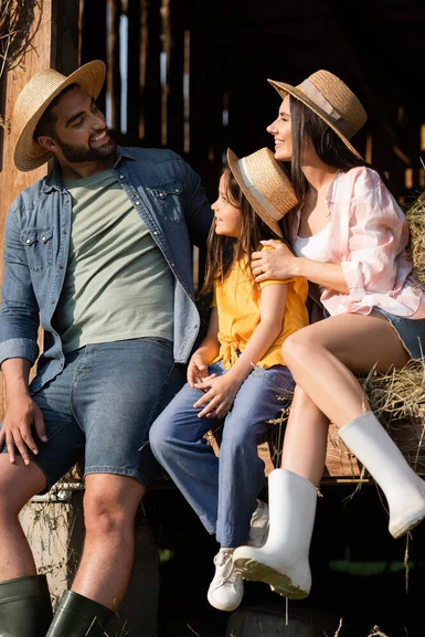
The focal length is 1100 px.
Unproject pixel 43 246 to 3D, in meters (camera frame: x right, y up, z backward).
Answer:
(-0.68, 0.29, -4.41)

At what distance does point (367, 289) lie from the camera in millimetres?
3820

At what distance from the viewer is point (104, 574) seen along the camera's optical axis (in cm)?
368

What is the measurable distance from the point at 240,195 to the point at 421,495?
1.38 metres

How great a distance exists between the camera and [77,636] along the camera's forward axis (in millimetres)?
3600

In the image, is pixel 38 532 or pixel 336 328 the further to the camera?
pixel 38 532

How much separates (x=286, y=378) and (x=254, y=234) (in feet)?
1.97

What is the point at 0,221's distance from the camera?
4775mm

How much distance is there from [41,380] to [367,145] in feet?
19.6

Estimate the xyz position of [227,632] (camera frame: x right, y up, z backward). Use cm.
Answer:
(6, -126, -443)

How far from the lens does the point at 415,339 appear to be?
3813 mm

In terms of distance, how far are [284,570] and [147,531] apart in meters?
1.31

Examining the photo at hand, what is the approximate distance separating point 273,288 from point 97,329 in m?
0.75

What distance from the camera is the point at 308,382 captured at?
3589mm

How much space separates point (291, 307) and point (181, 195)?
81 centimetres

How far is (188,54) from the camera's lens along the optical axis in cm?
821

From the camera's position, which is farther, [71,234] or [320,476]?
[71,234]

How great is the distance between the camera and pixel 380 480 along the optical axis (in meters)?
3.42

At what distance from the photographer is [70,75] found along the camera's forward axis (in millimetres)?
4458

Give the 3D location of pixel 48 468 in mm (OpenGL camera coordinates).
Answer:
(-604, -551, -4048)
